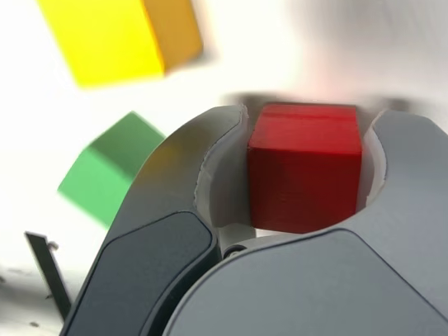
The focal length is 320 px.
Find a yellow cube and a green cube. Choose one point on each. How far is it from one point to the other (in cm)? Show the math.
Yellow cube: pixel (119, 13), depth ≈ 10.7 cm
Green cube: pixel (100, 177), depth ≈ 14.7 cm
Difference in the image plane ≈ 6.4 cm
Depth difference = 14.7 − 10.7 = 4.0 cm
Straight-line distance = √(difference in the image plane² + depth difference²) = √(6.4² + 4.0²) = 7.5 cm
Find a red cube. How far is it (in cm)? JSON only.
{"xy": [304, 160], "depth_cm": 11.4}
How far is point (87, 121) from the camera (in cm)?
18.5
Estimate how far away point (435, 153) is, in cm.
7.9
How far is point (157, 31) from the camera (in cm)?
11.1
